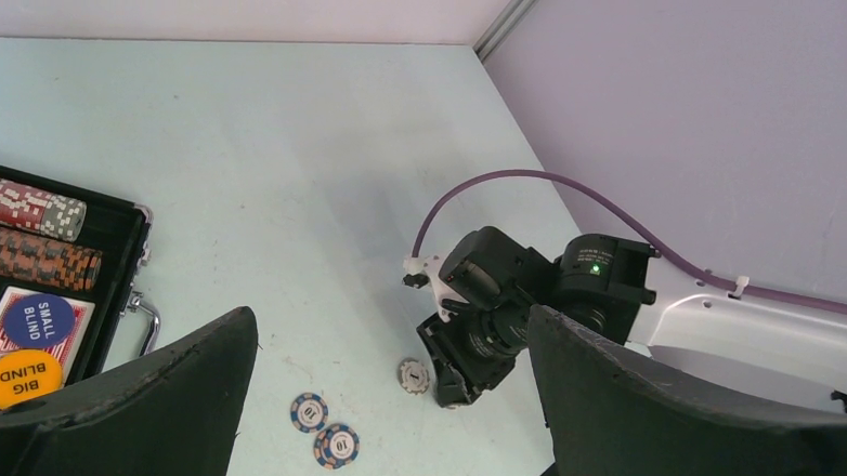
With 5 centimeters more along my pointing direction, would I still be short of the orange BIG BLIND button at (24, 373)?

Yes.

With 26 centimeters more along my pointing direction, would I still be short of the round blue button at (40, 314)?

No.

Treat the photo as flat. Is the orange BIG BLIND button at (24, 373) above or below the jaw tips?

The orange BIG BLIND button at (24, 373) appears below the jaw tips in the photo.

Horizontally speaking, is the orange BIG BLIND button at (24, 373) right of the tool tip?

No.

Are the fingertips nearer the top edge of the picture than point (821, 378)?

Yes.

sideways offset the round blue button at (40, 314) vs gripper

It comes to 0.295 meters left.

